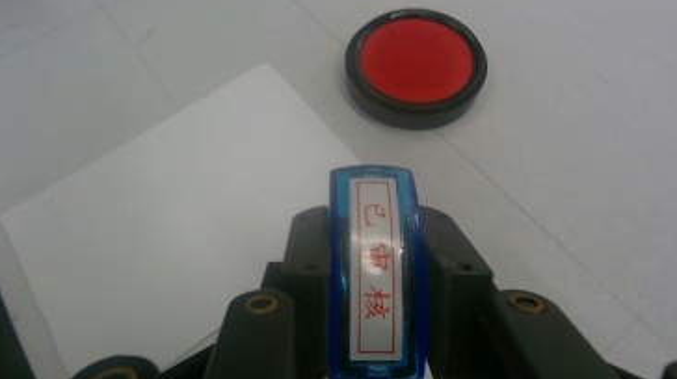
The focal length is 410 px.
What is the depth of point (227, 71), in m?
0.216
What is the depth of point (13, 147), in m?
0.202
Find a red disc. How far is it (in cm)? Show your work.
Pixel: (415, 64)
Opposite edges: (359, 61), (473, 61)
Size in the image = 473 - 359 = 114 px
Actual size ≈ 5.5 cm
Depth = focal length * actual size / size in the image = 410 * 5.5 / 114 = 19.8 cm
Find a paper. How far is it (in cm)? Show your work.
Pixel: (151, 236)
Opposite edges: (45, 313), (339, 142)
Size in the image = sqrt((339 - 45)^2 + (313 - 142)^2) = 340 px
Actual size ≈ 14.8 cm
Depth = focal length * actual size / size in the image = 410 * 14.8 / 340 = 17.8 cm
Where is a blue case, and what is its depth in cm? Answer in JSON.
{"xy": [378, 259], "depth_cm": 8.6}
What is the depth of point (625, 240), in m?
0.170
